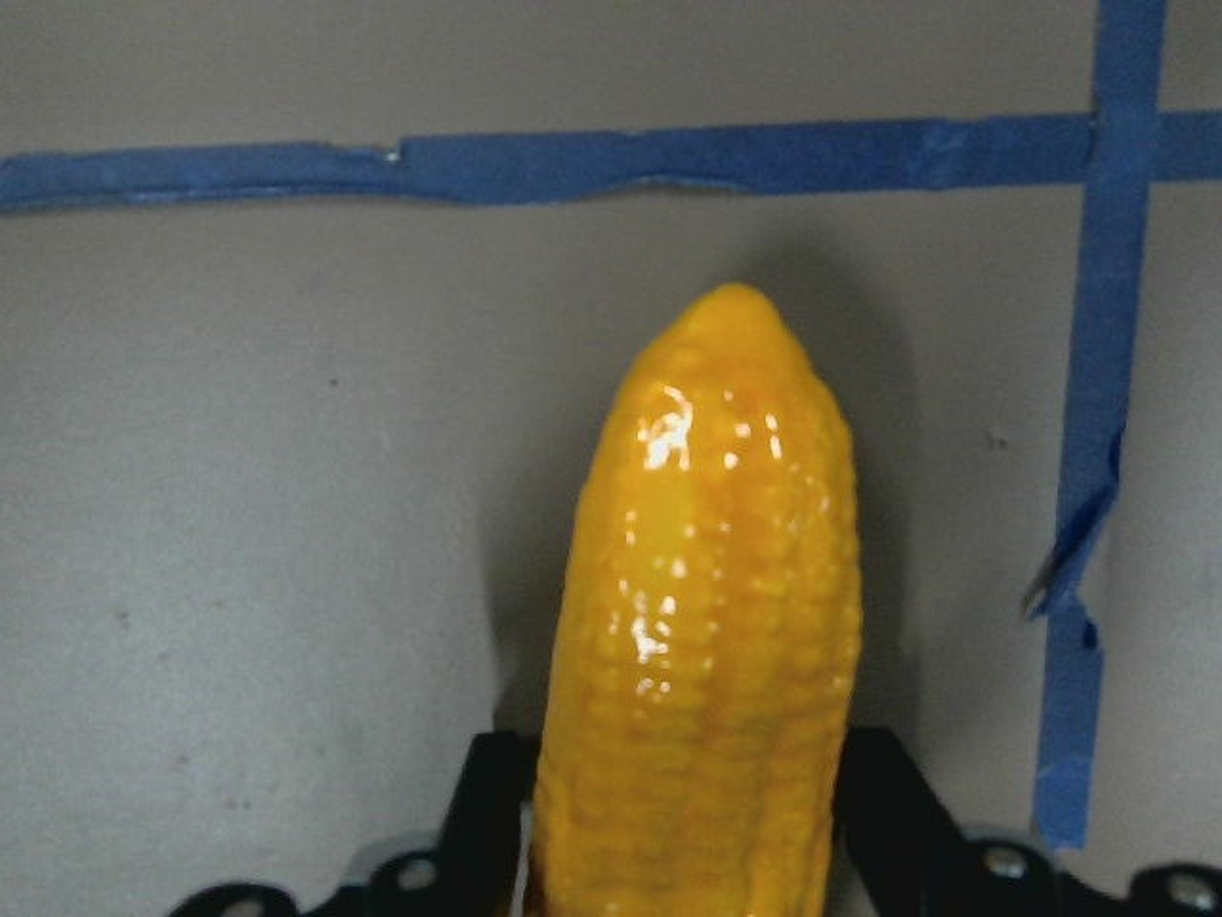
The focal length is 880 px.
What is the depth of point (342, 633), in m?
0.14
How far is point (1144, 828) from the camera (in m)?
0.16
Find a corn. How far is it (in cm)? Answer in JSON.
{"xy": [699, 633], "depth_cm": 10.5}
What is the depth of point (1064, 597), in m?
0.14
